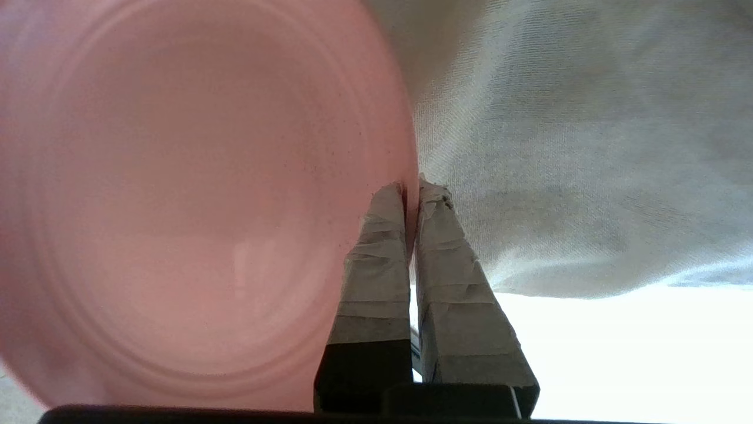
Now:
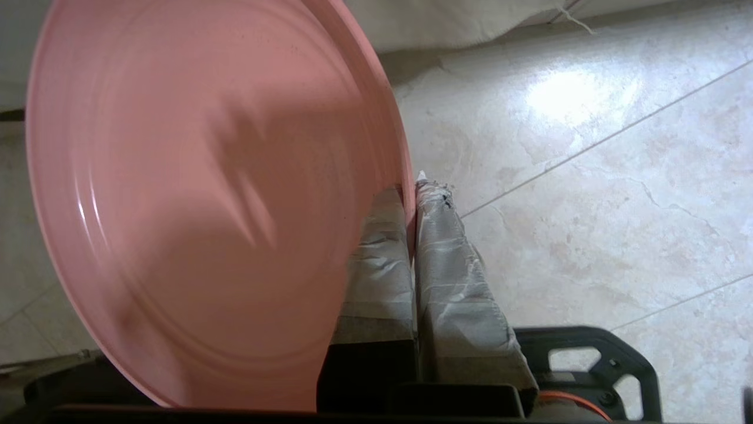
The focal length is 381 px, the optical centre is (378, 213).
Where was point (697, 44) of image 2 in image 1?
out of view
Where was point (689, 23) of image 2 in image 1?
out of view
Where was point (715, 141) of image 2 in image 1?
out of view
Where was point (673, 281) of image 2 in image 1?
out of view
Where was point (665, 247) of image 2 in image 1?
out of view
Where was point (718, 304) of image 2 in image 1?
out of view
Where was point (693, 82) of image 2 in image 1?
out of view
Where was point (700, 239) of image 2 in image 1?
out of view
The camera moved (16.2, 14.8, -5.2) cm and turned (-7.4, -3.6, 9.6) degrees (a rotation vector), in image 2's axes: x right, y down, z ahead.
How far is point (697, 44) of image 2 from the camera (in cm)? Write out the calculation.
Same point in image 1: out of view, so can't triangulate
Depth ~ 56.2 cm
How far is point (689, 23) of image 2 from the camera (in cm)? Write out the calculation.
Same point in image 1: out of view, so can't triangulate
Depth ~ 55.7 cm
